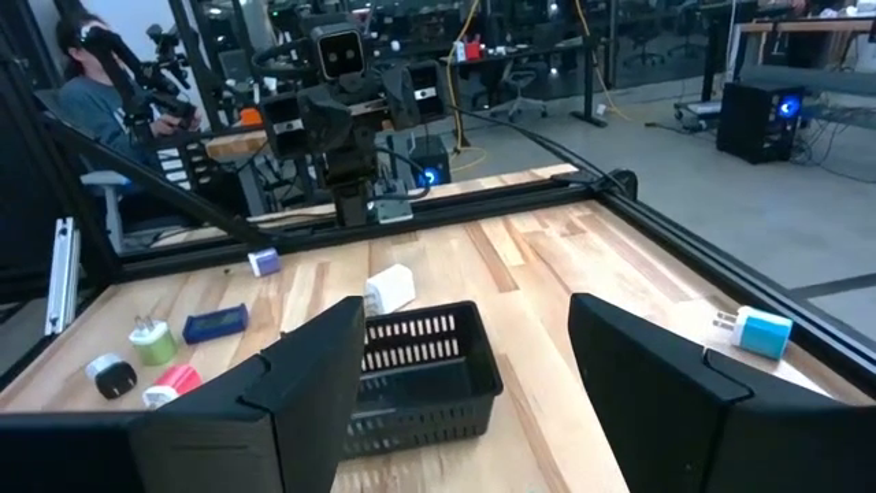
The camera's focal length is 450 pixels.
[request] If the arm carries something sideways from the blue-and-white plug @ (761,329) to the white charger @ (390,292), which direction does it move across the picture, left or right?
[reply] Left
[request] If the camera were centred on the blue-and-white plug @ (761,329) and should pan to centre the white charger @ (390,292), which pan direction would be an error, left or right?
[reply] Right
